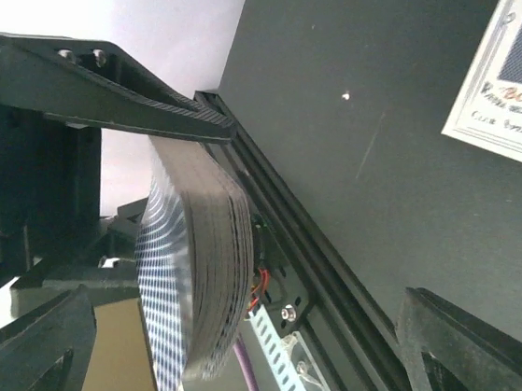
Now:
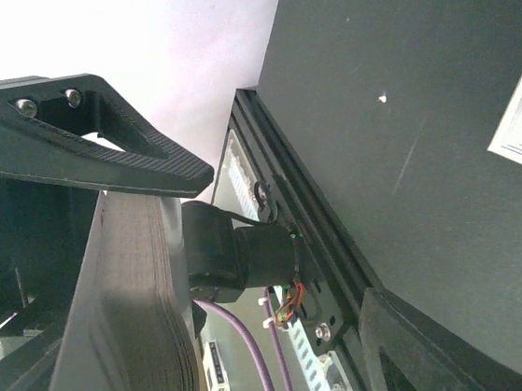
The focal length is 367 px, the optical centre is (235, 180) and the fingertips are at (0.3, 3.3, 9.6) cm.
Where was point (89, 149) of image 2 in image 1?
[133, 97]
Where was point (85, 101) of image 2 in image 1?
[108, 62]
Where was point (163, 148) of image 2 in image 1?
[191, 105]
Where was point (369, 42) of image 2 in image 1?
[333, 47]
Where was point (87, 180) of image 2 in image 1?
[132, 124]
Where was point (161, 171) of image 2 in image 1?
[199, 119]
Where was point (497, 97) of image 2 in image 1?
[446, 91]
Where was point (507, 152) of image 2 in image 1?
[458, 134]
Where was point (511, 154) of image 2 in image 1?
[461, 135]
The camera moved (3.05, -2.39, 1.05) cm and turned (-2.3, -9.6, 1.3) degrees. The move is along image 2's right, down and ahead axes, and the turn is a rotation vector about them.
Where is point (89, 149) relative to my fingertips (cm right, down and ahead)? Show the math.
In image 1: (133, 97)
Lens distortion: small
Without the rotation = (133, 97) rotated by (2.3, 9.6, -1.3) degrees = (194, 86)
Disparity in x = 194 − 89 = 105 px
Pixels from centre = 194 − 235 = -41 px
Depth = (focal length × move right − pixels from centre × move ahead) ÷ disparity = (367 × 3.05 − (-41) × 1.05) ÷ 105 = (1119.35 − (-43.05)) ÷ 105 = 1162.4 ÷ 105 = 11.1 cm
Right of the camera = (x − centre x) × depth ÷ focal length = (89 − 235) × 11.1 ÷ 367 = -4.4 cm
Down from the camera = (y − centre y) × depth ÷ focal length = (149 − 180) × 11.1 ÷ 367 = -0.9 cm
From the fingertips = (right, down, depth) − fingertips = (-4.4, -0.9, 11.1) − (0.3, 3.3, 9.6) = (-4.7, -4.2, 1.5) cm
Between the fingers? no
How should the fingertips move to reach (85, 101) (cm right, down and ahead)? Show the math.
In image 1: (108, 62)
Lens distortion: small
Without the rotation = (108, 62) rotated by (2.3, 9.6, -1.3) degrees = (170, 53)
Disparity in x = 170 − 85 = 85 px
Pixels from centre = 170 − 235 = -65 px
Depth = (focal length × move right − pixels from centre × move ahead) ÷ disparity = (367 × 3.05 − (-65) × 1.05) ÷ 85 = (1119.35 − (-68.25)) ÷ 85 = 1187.6 ÷ 85 = 14.0 cm
Right of the camera = (x − centre x) × depth ÷ focal length = (85 − 235) × 14.0 ÷ 367 = -5.7 cm
Down from the camera = (y − centre y) × depth ÷ focal length = (101 − 180) × 14.0 ÷ 367 = -3.0 cm
From the fingertips = (right, down, depth) − fingertips = (-5.7, -3.0, 14.0) − (0.3, 3.3, 9.6) = (-6.0, -6.3, 4.4) cm
Between the fingers? no
